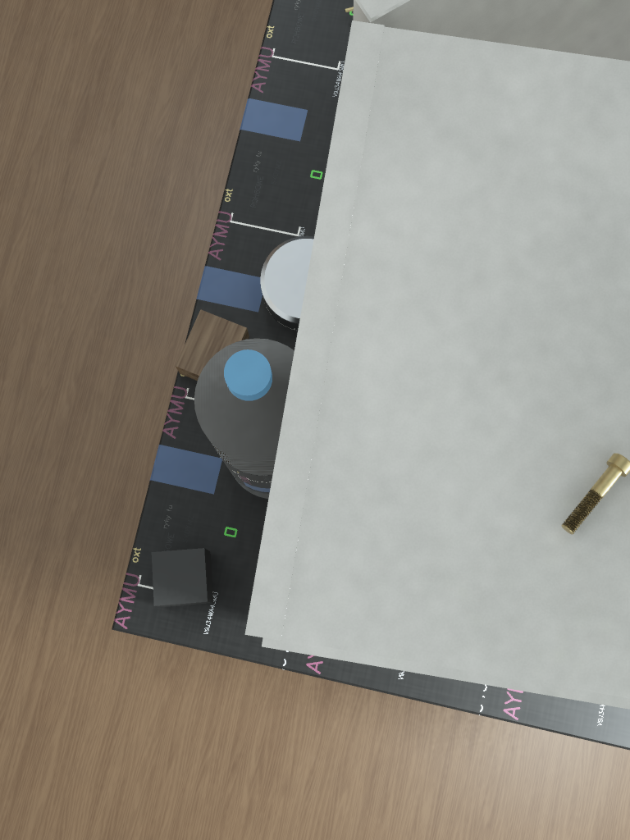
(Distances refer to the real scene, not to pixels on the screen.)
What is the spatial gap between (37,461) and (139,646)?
1.111ft

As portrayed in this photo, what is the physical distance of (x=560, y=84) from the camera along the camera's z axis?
0.458 meters

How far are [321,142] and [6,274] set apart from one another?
2.931 ft

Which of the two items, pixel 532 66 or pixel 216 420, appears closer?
pixel 532 66

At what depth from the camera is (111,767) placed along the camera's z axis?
161.2 cm

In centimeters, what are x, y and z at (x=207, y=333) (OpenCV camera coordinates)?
(-9.8, -7.9, 97.1)

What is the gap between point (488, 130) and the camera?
454 millimetres

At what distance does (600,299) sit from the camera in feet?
1.440

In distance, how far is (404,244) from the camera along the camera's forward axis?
0.445 metres

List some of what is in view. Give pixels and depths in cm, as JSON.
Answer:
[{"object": "bolt", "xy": [597, 491], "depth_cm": 41.6}]

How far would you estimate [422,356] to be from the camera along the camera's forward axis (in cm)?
43.6

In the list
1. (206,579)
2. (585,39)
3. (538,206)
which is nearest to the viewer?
(538,206)

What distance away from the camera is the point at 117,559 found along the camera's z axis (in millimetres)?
1671

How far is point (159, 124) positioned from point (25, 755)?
104.6 cm

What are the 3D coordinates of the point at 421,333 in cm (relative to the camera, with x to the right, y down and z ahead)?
(4.4, -3.6, 43.8)

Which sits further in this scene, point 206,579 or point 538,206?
point 206,579

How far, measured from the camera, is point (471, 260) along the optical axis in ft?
1.454

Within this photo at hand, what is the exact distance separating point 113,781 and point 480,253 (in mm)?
1369
